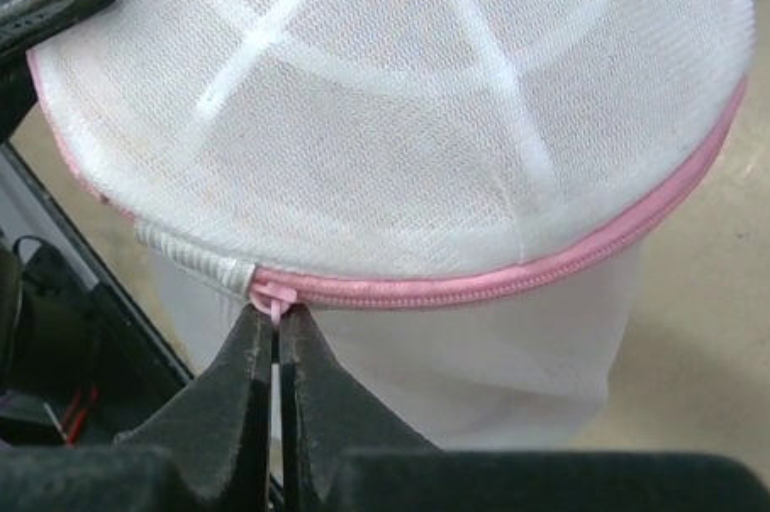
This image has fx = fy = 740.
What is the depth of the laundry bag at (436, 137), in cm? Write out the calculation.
Real span ≈ 12.7 cm
Opposite edges: (56, 137), (725, 137)
Span in pixels = 725 - 56 = 669 px
Distance = focal length × real span / span in pixels = 740 × 12.7 / 669 = 14.0 cm
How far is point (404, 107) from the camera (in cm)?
13.4
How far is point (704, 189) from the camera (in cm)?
33.1
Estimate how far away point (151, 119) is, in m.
0.138
